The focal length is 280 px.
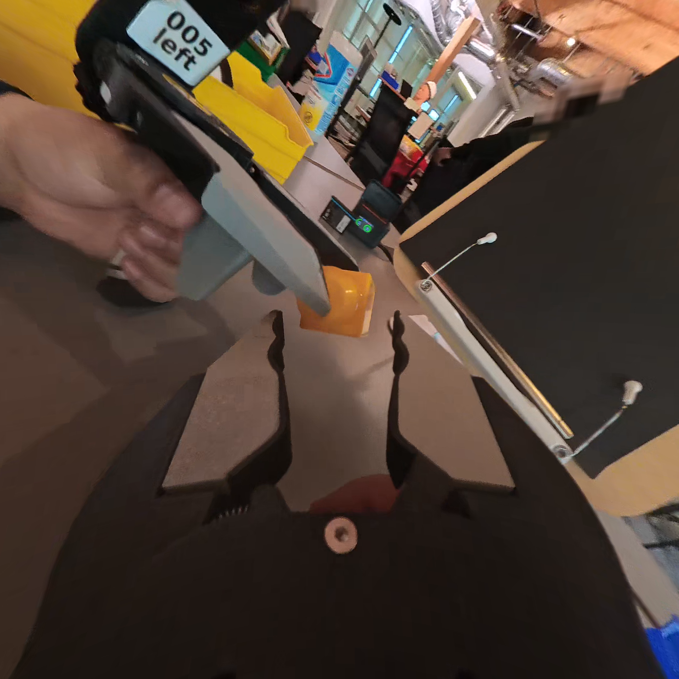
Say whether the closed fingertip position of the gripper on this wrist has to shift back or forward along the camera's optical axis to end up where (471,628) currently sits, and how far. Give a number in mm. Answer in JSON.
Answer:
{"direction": "back", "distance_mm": 113}

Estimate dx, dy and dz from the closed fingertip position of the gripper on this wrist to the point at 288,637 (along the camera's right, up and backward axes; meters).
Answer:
(-0.006, -0.055, 0.114)

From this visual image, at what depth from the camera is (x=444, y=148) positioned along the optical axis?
163.2cm

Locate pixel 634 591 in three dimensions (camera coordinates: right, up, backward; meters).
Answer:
(0.374, -0.320, -0.362)

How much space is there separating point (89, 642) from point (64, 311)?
18.9 centimetres

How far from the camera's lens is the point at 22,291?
160 millimetres

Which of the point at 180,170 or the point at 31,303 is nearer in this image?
the point at 180,170

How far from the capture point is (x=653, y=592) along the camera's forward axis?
39.0cm

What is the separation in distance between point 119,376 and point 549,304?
35.8 centimetres

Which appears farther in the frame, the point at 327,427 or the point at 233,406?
the point at 327,427

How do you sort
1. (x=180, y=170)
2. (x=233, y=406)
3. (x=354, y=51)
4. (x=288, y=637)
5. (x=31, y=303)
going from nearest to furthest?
(x=288, y=637) < (x=233, y=406) < (x=180, y=170) < (x=31, y=303) < (x=354, y=51)

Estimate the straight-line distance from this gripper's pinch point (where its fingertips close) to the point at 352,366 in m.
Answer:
0.150

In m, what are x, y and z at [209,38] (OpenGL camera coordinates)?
(-0.066, 0.154, -0.146)

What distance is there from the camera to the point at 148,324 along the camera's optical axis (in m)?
0.192

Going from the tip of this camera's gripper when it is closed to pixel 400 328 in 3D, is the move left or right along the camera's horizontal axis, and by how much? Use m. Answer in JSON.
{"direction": "right", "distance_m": 0.026}

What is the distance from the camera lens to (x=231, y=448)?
2.70 inches

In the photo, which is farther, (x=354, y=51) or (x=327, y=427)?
(x=354, y=51)

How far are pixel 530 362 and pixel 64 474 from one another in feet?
1.129

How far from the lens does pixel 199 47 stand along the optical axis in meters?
0.148

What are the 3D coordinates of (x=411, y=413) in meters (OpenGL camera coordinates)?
(0.020, -0.020, -0.078)

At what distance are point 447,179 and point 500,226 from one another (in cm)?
160.4

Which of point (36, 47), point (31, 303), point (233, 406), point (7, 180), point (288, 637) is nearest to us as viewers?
point (288, 637)

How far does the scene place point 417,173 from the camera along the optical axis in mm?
2487

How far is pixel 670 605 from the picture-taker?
0.396 metres

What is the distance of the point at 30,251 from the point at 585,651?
0.279m

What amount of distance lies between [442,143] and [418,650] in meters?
2.125

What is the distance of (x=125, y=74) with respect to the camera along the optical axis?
0.343ft
